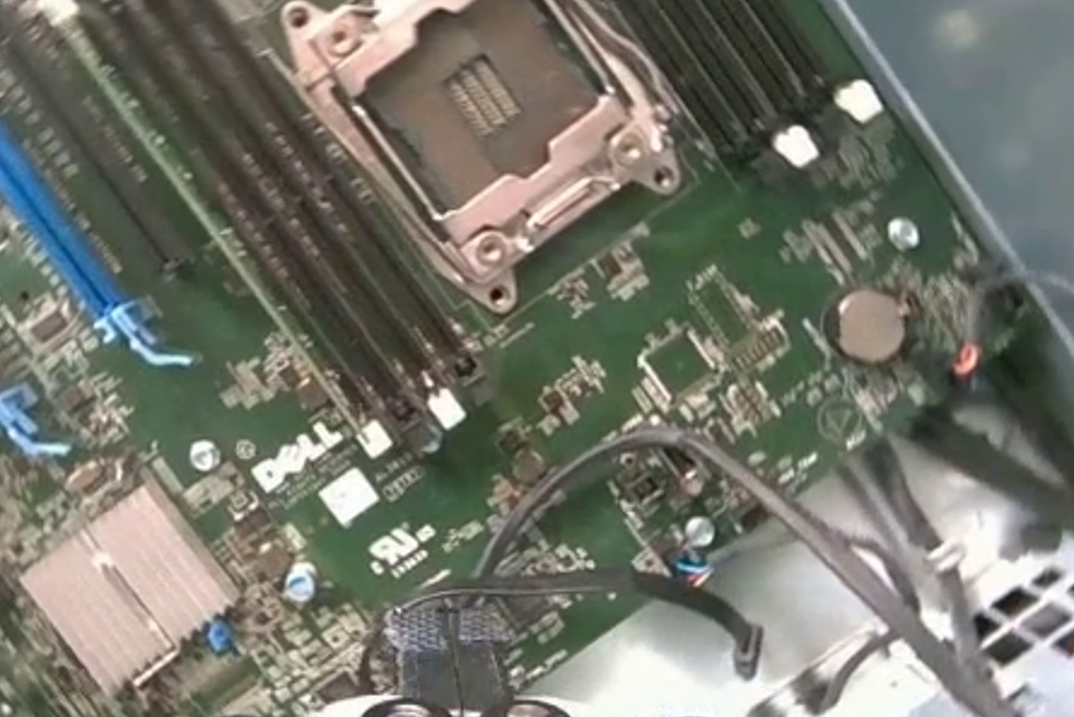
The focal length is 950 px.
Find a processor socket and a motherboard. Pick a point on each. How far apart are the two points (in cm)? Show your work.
Processor socket: pixel (486, 97), depth ≈ 26.2 cm
Motherboard: pixel (319, 121), depth ≈ 26.1 cm
Offset across the image ≈ 4.6 cm
Depth offset = 26.2 − 26.1 = 0.1 cm
Distance = √(offset across the image² + depth offset²) = √(4.6² + 0.1²) = 4.6 cm
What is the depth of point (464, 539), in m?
0.27
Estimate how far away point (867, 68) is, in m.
0.26
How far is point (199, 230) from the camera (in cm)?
26.4
